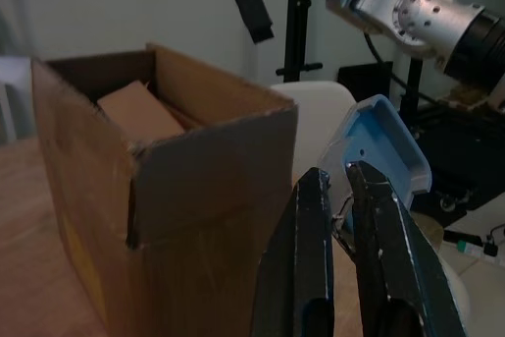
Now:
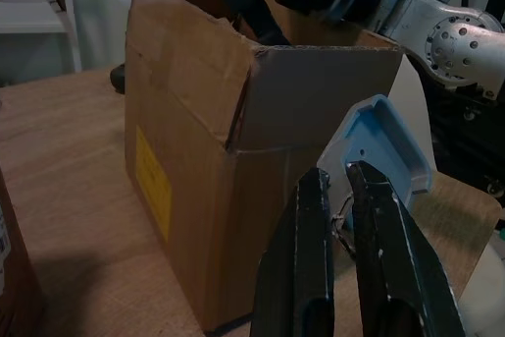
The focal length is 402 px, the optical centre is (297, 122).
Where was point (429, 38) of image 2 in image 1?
moved
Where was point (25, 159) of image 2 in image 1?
out of view
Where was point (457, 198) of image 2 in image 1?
hidden
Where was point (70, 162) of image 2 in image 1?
[0, 246]
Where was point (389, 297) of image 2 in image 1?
on the gripper
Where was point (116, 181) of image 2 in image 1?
[54, 259]
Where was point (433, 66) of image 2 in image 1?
moved
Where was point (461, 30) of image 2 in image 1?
moved
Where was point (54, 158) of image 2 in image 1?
out of view
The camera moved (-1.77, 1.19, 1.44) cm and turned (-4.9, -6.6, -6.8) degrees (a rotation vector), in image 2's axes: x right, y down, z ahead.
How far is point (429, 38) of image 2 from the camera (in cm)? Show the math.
Match in image 1: it moved, so can't triangulate
Depth by eye ≈ 30.6 cm
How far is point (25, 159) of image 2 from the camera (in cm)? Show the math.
Match in image 1: out of view, so can't triangulate
Depth by eye ≈ 41.4 cm
